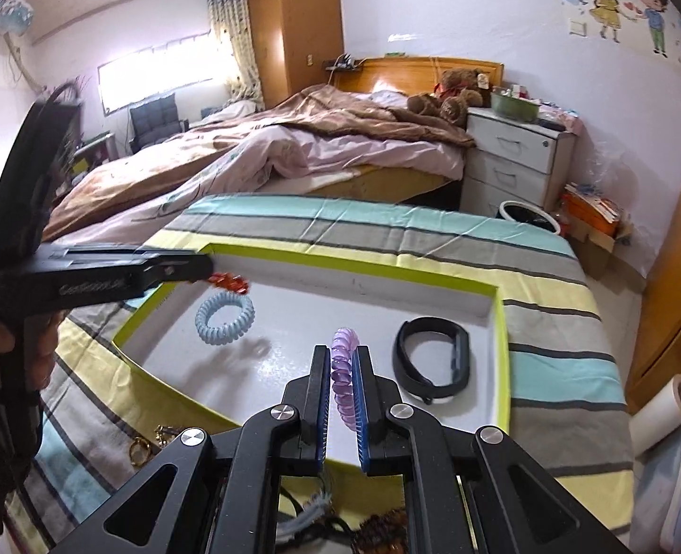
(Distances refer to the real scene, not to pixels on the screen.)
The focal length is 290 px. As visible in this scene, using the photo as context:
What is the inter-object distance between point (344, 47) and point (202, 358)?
8.728 feet

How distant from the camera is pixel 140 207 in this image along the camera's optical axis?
57.8cm

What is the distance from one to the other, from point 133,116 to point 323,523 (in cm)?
289.6

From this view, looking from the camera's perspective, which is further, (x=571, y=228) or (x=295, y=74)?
(x=295, y=74)

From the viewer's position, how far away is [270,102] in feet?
7.447

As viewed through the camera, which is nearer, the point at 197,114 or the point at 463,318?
the point at 463,318

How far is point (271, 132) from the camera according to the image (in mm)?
725

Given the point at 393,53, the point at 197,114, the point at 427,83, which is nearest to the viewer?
the point at 427,83

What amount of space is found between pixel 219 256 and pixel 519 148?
42.68 inches

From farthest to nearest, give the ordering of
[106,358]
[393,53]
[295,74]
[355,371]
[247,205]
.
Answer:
[295,74]
[393,53]
[247,205]
[106,358]
[355,371]

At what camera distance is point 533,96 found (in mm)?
1013

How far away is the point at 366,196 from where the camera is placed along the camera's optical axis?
944 millimetres

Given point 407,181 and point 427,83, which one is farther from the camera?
point 427,83

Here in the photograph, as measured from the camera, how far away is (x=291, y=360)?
0.664 feet

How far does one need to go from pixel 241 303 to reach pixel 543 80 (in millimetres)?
1630

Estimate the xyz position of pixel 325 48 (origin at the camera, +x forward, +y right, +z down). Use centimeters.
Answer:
(186.1, -12.0, -189.1)

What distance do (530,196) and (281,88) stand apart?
204.7cm

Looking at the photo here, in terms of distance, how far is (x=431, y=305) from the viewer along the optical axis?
9.08 inches

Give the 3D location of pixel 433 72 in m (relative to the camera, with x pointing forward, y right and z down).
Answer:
(1.357, 0.557, -1.227)

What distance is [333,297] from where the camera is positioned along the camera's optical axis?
25.0 cm

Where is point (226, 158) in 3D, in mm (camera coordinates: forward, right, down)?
(664, -293, -305)

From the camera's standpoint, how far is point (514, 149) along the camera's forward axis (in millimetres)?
880

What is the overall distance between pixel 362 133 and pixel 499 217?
568mm
